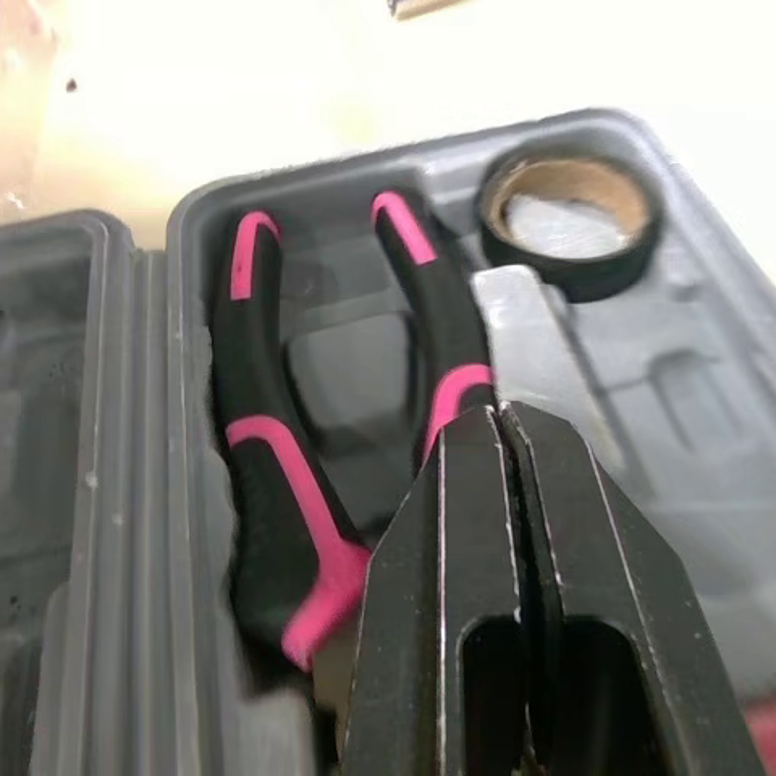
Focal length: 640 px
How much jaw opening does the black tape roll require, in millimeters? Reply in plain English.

Maybe 41 mm.

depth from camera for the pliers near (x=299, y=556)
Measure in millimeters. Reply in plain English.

Maybe 102 mm.

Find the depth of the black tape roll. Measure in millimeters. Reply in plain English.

About 151 mm from the camera.

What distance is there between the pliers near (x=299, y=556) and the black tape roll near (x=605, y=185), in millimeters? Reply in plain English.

The distance is about 109 mm.

